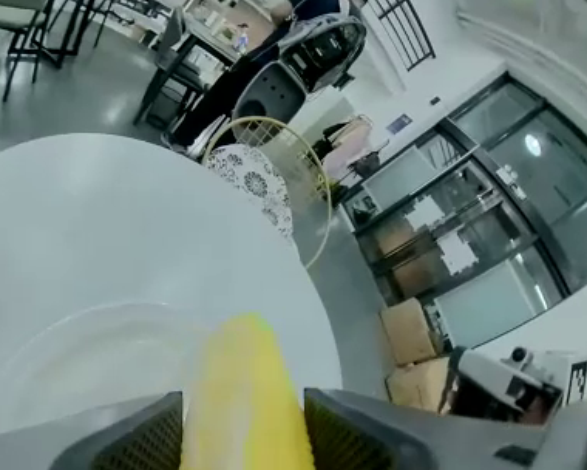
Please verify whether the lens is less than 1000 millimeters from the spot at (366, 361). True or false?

False

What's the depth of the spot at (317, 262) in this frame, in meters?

2.524

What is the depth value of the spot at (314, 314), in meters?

0.363

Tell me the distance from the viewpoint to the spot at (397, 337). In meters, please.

2.873

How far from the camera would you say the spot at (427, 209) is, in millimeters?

3915

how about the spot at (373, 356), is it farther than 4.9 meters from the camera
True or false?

False

